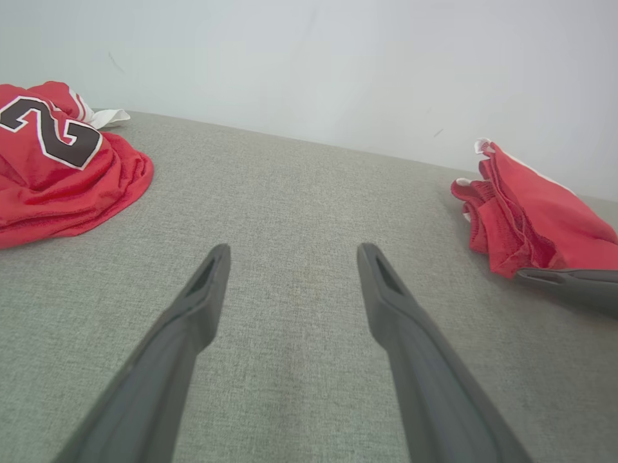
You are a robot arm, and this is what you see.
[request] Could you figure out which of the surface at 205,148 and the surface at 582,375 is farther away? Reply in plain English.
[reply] The surface at 205,148 is further.
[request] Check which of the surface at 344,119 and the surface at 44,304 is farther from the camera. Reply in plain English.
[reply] It's the surface at 344,119.
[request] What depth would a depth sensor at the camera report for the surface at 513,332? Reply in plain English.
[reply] Somewhere near 23.2 cm.
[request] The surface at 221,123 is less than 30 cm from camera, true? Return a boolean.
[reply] false
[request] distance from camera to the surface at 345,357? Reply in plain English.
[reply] Around 19.3 cm.
